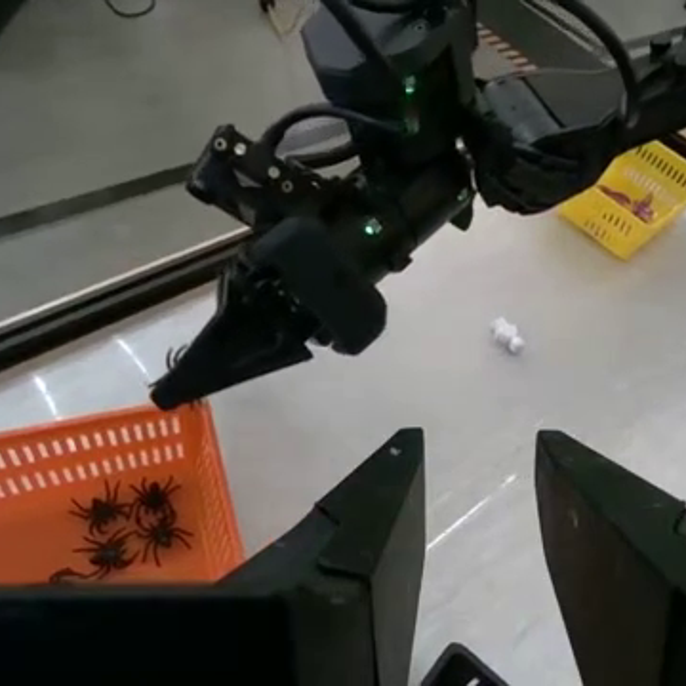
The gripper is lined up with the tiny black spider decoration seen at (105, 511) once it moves 20.1 cm left and 15.9 cm down.
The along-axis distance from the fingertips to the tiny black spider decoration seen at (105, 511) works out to 21.1 cm.
